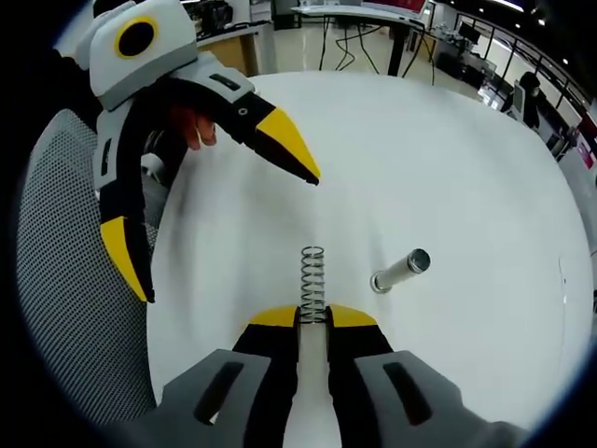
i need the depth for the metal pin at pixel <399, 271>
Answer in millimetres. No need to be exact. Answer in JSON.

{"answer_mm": 90}

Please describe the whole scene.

A gripper with yellow and black fingers holds a metal spring upright over a white round-edged table, and a small metal cylinder stands nearby. Another gripper with yellow tips reaches in from the upper left, next to a grey mesh chair. Behind the table is a bright room with desks and hanging cables.

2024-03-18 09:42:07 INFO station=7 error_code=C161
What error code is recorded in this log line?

C161

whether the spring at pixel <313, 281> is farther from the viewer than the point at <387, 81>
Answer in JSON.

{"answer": false}

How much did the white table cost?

The photo can't show what the table cost.

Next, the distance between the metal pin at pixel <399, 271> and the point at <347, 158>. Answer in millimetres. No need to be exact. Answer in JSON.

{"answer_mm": 133}

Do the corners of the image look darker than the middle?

Yes, the corners are dark while the middle is bright.

